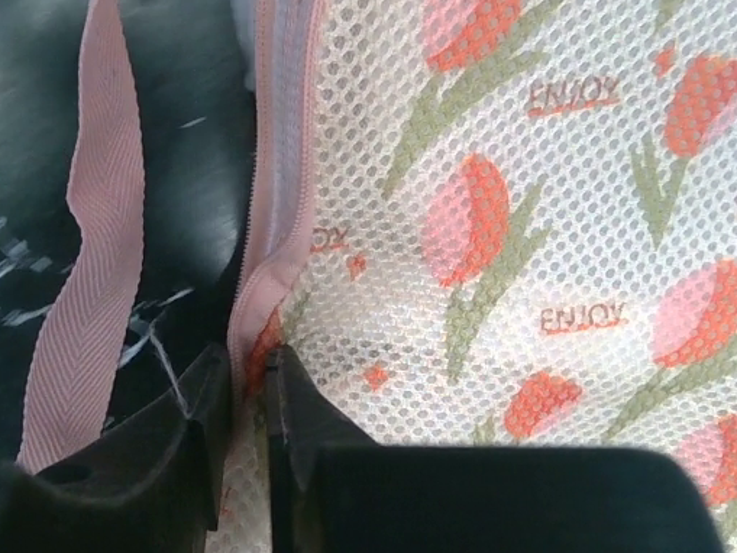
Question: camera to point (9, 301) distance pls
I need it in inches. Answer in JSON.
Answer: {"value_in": 5.0}

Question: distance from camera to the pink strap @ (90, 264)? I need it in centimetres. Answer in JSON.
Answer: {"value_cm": 12.7}

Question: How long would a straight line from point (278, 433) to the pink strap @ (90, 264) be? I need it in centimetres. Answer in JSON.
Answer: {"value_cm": 6.4}

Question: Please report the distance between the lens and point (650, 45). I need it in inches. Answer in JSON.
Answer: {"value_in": 6.0}

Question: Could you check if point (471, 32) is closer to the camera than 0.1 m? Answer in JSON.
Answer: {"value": false}

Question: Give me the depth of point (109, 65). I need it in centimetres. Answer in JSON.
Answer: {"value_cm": 12.0}

